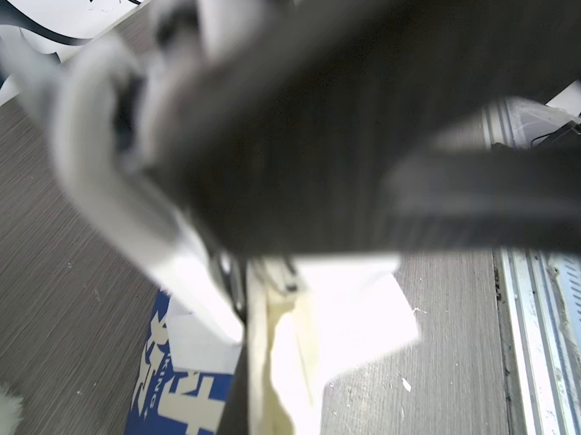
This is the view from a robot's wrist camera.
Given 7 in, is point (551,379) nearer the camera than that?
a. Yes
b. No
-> b
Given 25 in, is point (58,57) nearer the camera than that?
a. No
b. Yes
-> b
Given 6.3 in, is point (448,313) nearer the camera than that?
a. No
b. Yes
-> a
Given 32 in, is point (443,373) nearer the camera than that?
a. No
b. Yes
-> b
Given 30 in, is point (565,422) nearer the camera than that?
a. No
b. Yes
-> b
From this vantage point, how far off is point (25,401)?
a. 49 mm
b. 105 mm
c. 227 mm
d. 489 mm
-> c
